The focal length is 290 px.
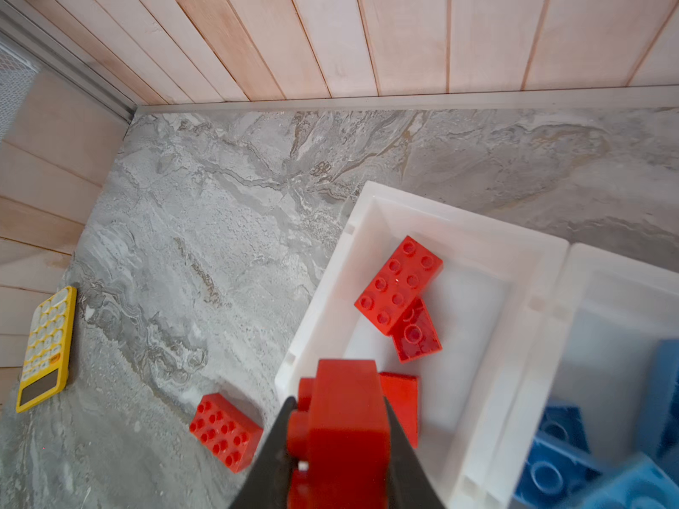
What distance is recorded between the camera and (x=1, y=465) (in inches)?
14.66

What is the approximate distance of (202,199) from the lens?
1.208 feet

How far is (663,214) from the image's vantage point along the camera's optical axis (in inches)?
7.81

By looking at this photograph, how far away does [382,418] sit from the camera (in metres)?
0.071

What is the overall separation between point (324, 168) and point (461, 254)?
171 millimetres

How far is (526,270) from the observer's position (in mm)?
167

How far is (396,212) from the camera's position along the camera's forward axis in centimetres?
20.0

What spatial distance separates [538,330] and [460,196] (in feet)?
0.450

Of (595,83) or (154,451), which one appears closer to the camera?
(595,83)

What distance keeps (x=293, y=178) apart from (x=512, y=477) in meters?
0.291

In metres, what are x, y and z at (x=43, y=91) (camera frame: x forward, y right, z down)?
(0.435, -0.467, -0.242)

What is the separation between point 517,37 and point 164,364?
0.458m

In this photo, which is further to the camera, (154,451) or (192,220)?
(192,220)

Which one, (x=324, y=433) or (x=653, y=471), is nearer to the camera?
(x=324, y=433)

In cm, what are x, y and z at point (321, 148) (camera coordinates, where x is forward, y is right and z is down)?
(32.0, -2.1, -11.3)

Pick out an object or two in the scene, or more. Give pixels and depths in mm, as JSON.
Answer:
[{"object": "red brick", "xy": [345, 397], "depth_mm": 77}, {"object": "white bin", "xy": [455, 215], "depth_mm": 172}]

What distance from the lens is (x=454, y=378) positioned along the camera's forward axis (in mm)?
217

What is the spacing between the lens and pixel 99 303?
386 mm
